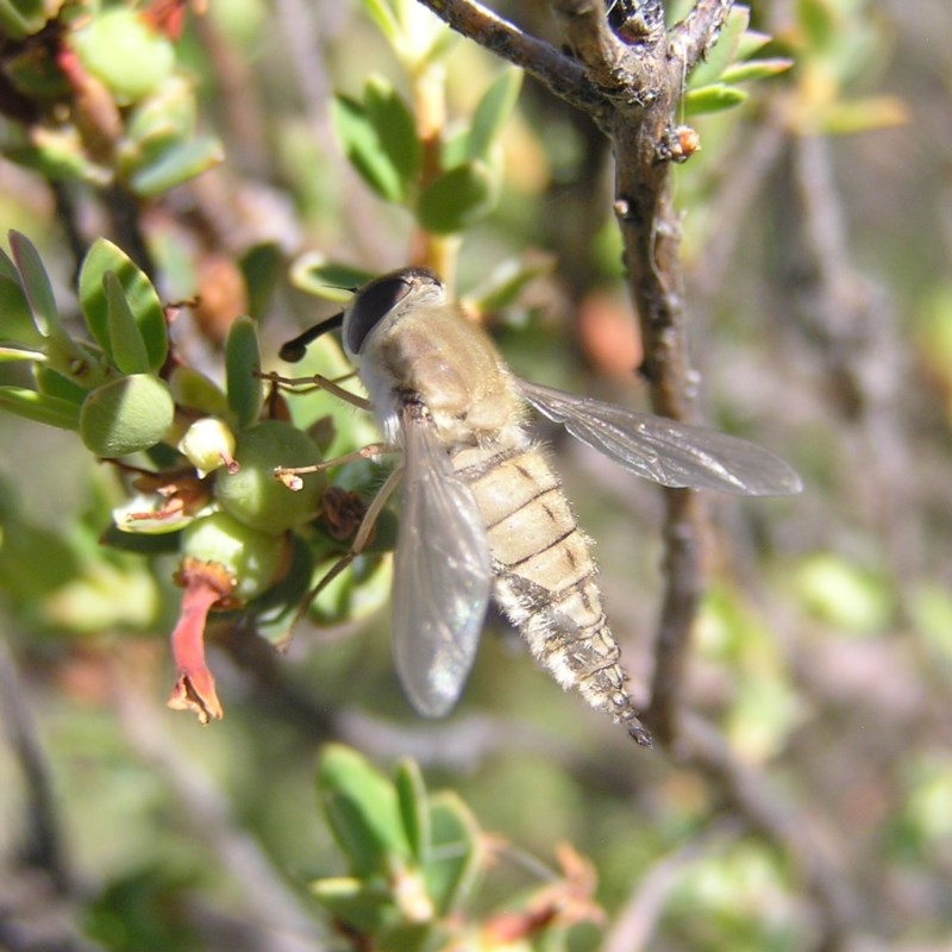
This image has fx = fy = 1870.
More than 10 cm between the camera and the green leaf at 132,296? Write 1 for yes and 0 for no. 0
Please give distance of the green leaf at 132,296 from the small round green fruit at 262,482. 0.6 cm
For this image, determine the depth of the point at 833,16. 7.4 cm
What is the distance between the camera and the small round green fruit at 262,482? 5.1 cm
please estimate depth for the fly 6.2 cm
